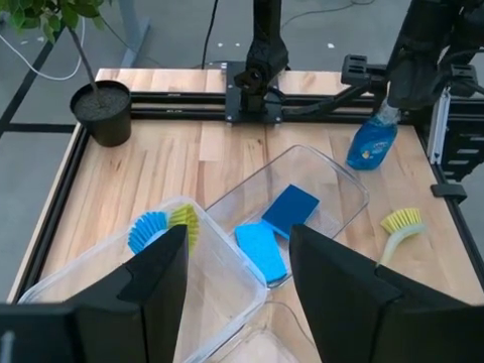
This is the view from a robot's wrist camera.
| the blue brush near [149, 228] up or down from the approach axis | down |
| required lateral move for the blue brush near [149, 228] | left |
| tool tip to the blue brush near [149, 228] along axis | 26.9cm |
